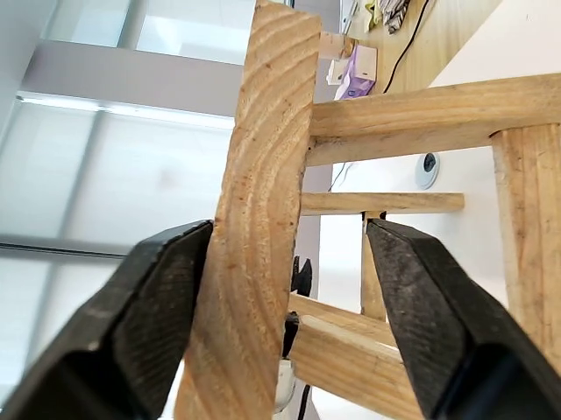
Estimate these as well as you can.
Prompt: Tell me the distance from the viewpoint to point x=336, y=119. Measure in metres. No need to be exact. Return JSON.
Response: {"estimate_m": 0.11}

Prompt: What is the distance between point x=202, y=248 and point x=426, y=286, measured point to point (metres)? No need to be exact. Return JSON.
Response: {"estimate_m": 0.06}

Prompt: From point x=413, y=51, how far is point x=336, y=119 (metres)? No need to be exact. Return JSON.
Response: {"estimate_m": 0.46}

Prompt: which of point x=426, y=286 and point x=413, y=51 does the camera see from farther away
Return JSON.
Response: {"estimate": "point x=413, y=51"}

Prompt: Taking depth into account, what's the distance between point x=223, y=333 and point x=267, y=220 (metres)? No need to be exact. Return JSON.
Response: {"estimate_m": 0.04}

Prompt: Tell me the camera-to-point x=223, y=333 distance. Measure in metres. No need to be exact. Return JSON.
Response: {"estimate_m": 0.08}

